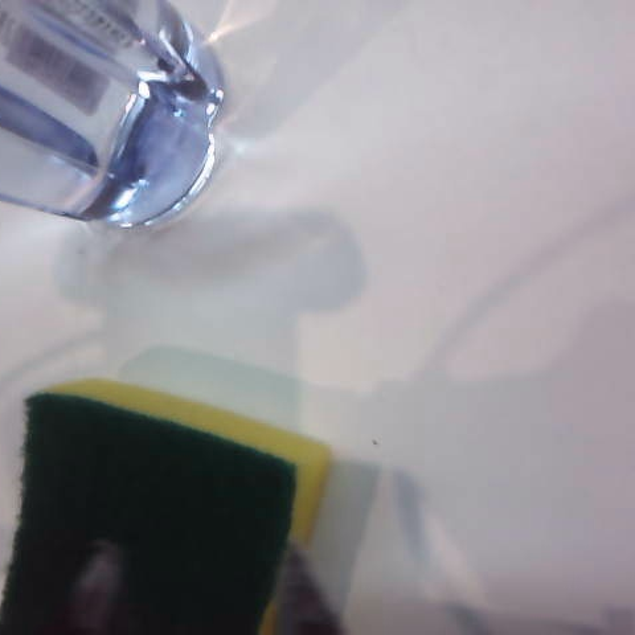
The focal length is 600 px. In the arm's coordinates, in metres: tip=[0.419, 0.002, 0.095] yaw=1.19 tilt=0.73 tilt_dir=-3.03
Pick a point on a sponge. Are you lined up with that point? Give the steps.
Sponge: at (164, 517)
Going straight down, the gripper lands at: (281, 507)
Gap right in the picture ~ -0.028 m
Gap up in the picture ~ -0.006 m
Picture right, in the arm's axes = (cos(yaw), sin(yaw)) = (cos(1.19), sin(1.19)) = (0.372, 0.928)
Picture up, in the arm's axes = (-sin(yaw), cos(yaw)) = (-0.928, 0.372)
Move = gap right * picture right + gap up * picture up = -0.028 * (0.372, 0.928) + (-0.006) * (-0.928, 0.372) = (-0.005, -0.028) m
New position = tip + move = (0.419, 0.002) + (-0.005, -0.028) = (0.414, -0.026) m
Length of the move = sqrt((-0.005)**2 + (-0.028)**2) = 0.028 m
Lined up (within 0.02 m)? 0.028 >= 0.02, so no
